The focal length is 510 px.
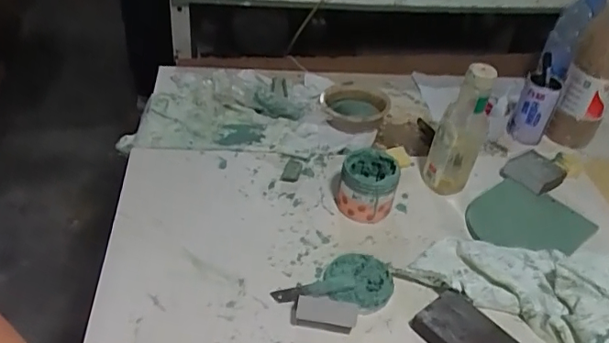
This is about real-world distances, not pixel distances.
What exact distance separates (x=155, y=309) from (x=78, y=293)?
142.0 cm

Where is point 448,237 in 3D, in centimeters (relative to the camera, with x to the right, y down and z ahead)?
(19.6, 8.9, 69.7)

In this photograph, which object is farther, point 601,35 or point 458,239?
point 601,35

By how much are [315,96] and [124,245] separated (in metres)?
0.448

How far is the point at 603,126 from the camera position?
100.0 cm

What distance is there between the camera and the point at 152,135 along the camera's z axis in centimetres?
84.3

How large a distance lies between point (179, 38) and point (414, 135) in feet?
2.619

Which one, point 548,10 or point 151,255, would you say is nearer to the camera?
point 151,255

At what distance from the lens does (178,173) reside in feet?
2.496

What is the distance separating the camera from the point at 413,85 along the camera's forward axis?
101.2 cm

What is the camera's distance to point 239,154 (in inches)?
31.41

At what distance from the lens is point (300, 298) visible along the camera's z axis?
598 mm

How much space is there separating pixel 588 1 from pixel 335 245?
2.232 feet

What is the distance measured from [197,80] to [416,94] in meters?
0.414

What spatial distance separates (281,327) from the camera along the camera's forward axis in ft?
1.916

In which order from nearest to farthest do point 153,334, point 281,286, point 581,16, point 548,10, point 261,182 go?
1. point 153,334
2. point 281,286
3. point 261,182
4. point 581,16
5. point 548,10

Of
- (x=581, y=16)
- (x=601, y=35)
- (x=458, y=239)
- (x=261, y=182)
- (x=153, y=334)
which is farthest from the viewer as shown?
(x=581, y=16)

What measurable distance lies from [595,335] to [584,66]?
52.3 cm

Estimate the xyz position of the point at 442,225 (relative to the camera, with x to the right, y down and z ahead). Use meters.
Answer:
(0.203, 0.079, 0.754)

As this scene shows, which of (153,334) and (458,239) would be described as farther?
(458,239)

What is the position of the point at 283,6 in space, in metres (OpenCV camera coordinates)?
(-0.052, -0.411, 1.281)

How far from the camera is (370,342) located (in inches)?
22.82

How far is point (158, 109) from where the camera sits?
928mm
